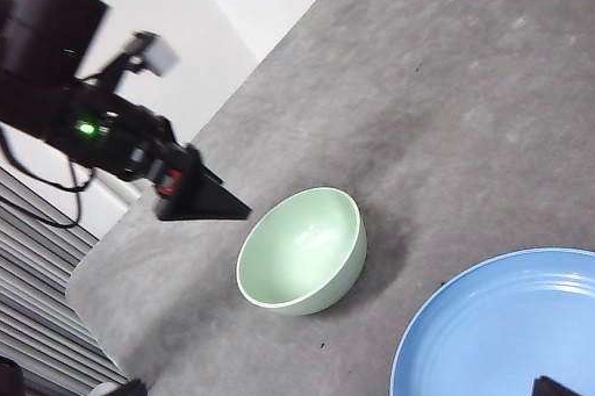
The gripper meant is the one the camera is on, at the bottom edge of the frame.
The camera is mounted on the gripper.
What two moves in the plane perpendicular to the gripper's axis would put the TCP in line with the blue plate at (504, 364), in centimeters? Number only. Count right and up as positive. (11.7, -12.6)
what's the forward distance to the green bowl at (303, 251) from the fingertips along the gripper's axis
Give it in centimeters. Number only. 41.6
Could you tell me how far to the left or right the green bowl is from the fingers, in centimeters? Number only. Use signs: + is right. -3.7
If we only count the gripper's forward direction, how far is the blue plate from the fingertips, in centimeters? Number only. 21.9
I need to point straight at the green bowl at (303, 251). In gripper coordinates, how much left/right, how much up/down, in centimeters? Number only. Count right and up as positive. (-3.7, -11.0)
